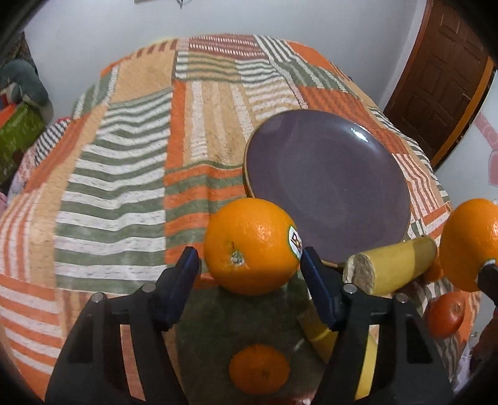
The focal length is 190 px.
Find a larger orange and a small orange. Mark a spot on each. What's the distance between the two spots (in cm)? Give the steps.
Larger orange: at (253, 246), depth ≈ 10.0 cm
Small orange: at (255, 360), depth ≈ 8.1 cm
Difference in the image plane ≈ 6.7 cm
Depth difference = 10.0 − 8.1 = 1.9 cm
Straight-line distance = √(difference in the image plane² + depth difference²) = √(6.7² + 1.9²) = 7.0 cm
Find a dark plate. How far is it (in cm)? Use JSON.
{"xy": [320, 166], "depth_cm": 19.4}
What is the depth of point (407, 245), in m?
0.106
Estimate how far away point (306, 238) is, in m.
0.144
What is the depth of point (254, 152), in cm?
17.9
